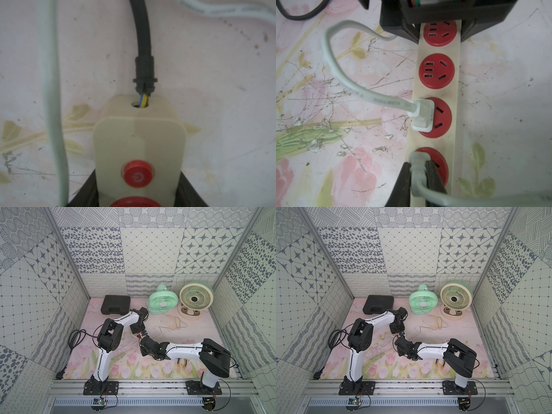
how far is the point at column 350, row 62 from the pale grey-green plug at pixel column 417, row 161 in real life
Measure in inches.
7.3
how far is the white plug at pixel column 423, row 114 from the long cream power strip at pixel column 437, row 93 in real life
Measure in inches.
1.3
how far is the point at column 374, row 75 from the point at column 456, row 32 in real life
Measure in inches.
5.0
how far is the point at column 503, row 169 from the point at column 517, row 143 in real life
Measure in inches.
1.1
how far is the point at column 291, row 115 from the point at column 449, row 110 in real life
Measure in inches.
10.3
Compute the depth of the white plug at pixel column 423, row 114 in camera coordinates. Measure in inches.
3.9
